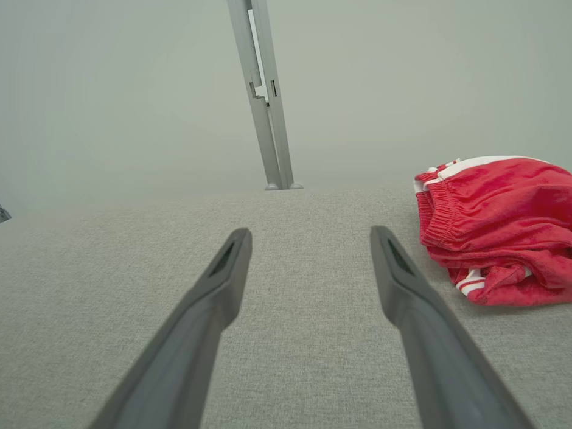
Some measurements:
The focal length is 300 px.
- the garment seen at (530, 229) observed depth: 9 inches
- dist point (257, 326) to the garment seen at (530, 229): 10 inches
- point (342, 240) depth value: 14 inches
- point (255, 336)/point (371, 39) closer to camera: Point (255, 336)
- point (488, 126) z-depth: 25 inches
